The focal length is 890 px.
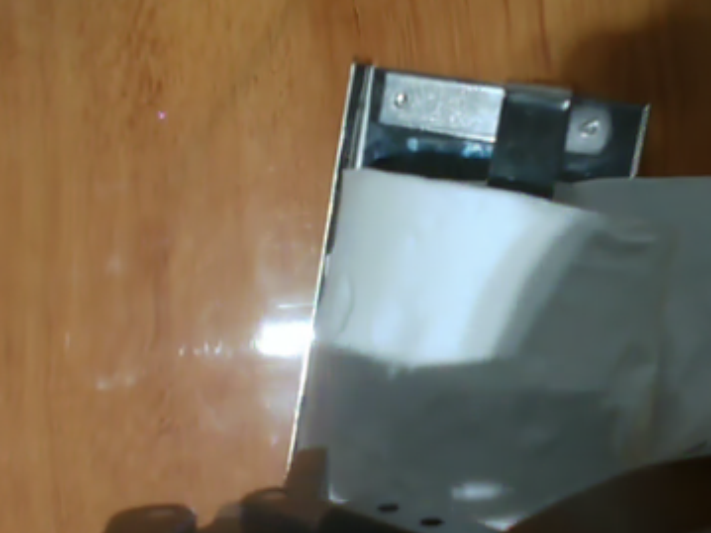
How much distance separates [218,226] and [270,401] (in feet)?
0.214

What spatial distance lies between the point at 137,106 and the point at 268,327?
0.092 metres

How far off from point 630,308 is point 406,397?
57mm

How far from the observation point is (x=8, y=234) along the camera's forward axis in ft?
1.075

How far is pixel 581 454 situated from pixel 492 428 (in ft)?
0.074

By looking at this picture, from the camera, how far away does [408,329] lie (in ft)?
0.693

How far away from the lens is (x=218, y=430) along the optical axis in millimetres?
324

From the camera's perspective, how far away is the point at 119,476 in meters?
0.327

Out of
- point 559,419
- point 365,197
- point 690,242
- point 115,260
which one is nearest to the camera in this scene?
point 559,419

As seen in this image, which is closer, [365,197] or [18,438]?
[365,197]

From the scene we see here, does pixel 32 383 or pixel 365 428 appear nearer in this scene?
pixel 365 428

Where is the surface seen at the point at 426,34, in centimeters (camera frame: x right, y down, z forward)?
(2.5, -8.1, 31.4)

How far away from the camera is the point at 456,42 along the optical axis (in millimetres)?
314

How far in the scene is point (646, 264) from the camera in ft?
0.696

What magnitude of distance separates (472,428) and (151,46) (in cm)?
19.1

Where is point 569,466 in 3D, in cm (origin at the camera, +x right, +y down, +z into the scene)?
(5.0, 4.7, 20.8)

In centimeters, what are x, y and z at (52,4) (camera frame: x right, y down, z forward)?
(-10.8, -9.3, 32.3)

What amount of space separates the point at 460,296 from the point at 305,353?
124 millimetres

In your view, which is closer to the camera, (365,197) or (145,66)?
(365,197)

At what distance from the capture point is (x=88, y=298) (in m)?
0.326

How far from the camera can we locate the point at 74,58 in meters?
0.323

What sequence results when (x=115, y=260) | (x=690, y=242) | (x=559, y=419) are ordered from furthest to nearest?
(x=115, y=260), (x=690, y=242), (x=559, y=419)

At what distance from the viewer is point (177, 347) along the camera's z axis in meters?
0.324
